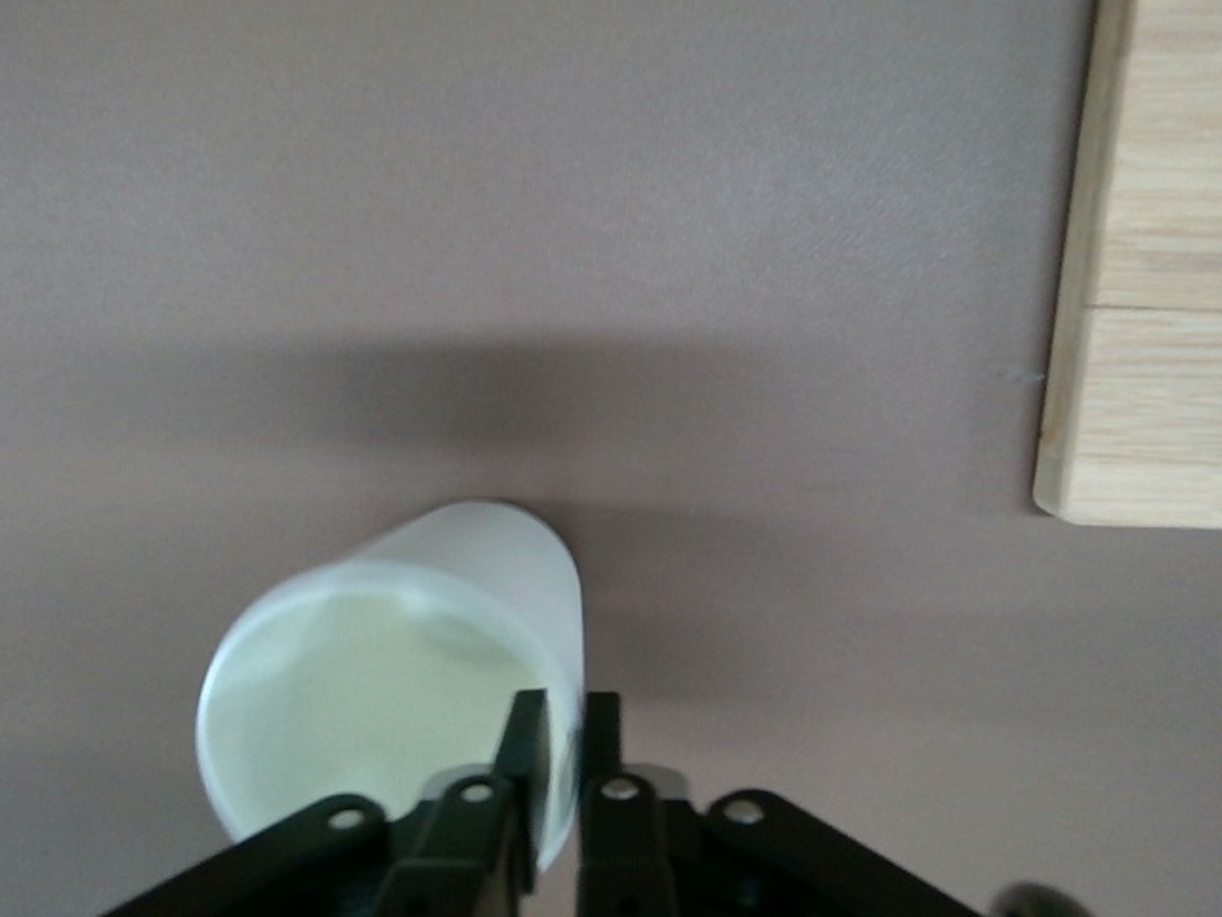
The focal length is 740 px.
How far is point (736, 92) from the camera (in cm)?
18.2
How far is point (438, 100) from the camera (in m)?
0.19
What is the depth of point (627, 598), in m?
0.21
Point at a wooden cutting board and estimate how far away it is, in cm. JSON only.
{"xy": [1144, 287], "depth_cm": 17.7}
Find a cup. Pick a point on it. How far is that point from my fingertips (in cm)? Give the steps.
Where the fingertips would meet: pixel (566, 730), depth ≈ 16.4 cm
Cup: pixel (382, 696), depth ≈ 18.9 cm
Ahead = object depth - fingertip depth = 18.9 - 16.4 = 2.5 cm
Right of the fingertips ≈ -4.9 cm
Down from the fingertips ≈ 0.1 cm
Straight-line distance = sqrt(ahead^2 + right^2 + down^2) = sqrt(2.5^2 + (-4.9)^2 + 0.1^2) = 5.5 cm
